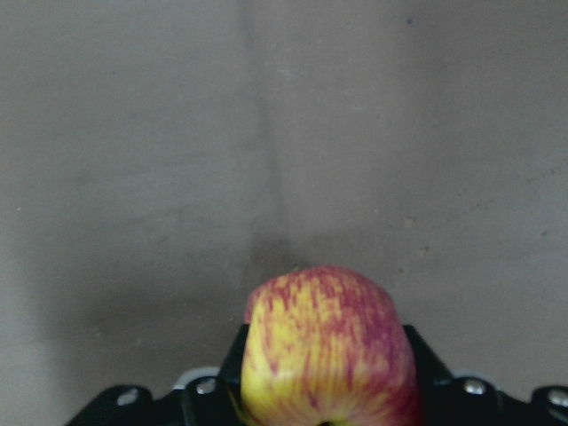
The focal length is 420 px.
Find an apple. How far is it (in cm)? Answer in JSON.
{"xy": [328, 358], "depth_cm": 10.8}
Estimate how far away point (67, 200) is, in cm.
15.9
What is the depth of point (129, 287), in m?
0.17
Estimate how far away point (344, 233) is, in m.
0.16
